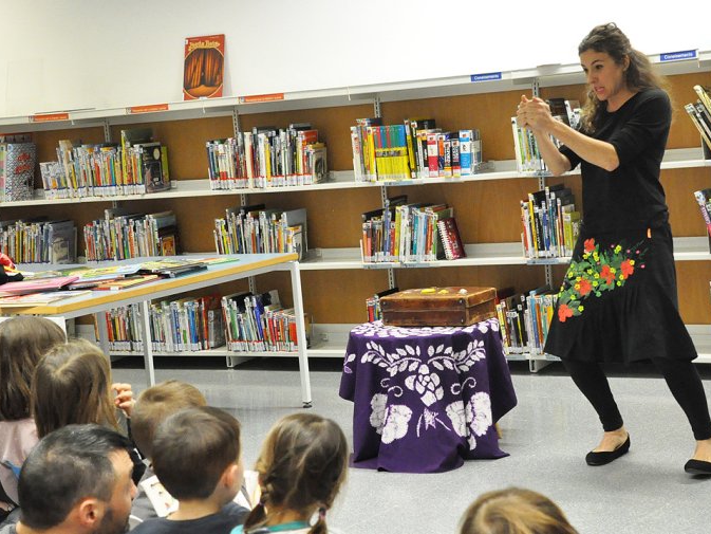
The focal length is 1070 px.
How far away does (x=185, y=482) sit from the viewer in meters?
2.06

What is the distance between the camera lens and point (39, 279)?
14.8 ft

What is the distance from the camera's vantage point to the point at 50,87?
7.00 meters

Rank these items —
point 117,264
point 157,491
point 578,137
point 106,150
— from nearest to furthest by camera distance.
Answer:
point 157,491, point 578,137, point 117,264, point 106,150

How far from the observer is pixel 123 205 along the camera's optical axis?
6890mm

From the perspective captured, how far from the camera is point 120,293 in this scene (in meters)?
4.13

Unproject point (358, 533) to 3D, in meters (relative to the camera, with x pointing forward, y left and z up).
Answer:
(3.49, -0.01, -0.87)

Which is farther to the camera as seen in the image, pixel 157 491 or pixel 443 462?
pixel 443 462

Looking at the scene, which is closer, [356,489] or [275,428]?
[275,428]

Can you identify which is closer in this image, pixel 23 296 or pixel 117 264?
pixel 23 296

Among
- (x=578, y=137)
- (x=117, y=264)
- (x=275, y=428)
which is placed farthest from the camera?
(x=117, y=264)

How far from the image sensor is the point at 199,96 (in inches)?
252

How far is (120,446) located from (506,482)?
1964mm

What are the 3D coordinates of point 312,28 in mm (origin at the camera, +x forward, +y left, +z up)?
(6115, 248, 1365)

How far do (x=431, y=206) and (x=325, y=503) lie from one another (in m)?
3.81

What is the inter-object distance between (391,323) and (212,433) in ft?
7.56

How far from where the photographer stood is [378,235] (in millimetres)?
5753

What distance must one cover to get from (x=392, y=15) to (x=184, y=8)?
1.38 metres

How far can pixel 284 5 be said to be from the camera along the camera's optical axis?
6188 mm

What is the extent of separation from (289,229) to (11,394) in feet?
10.9

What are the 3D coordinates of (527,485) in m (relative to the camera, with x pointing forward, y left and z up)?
(3.79, -0.61, -0.78)

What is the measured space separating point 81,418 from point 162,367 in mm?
4014

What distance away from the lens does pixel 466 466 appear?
407 centimetres
